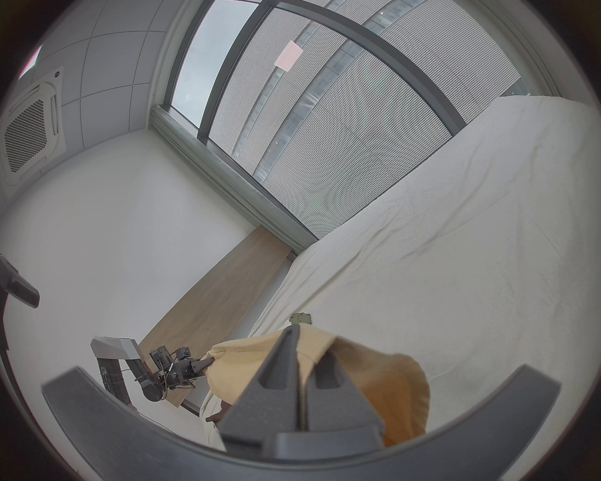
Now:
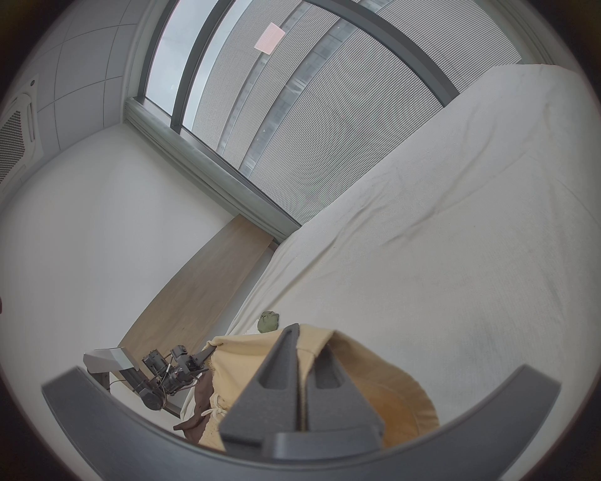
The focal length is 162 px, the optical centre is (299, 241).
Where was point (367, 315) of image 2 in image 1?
[392, 307]
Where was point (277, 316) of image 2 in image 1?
[309, 315]
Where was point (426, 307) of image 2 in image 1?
[432, 298]
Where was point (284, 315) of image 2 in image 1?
[315, 315]
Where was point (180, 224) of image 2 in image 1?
[205, 231]
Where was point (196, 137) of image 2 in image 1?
[220, 148]
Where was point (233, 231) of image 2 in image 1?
[255, 241]
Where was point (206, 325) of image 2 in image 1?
[229, 327]
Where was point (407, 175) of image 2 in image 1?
[419, 202]
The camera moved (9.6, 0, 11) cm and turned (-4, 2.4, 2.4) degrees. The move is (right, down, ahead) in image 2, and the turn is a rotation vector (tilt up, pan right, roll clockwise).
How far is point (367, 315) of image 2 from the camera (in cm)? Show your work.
In image 1: (392, 307)
Lens distortion: too large to triangulate
Depth ≈ 23.4 cm
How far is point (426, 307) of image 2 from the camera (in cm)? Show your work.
In image 1: (432, 298)
Lens distortion: too large to triangulate
Depth ≈ 16.3 cm
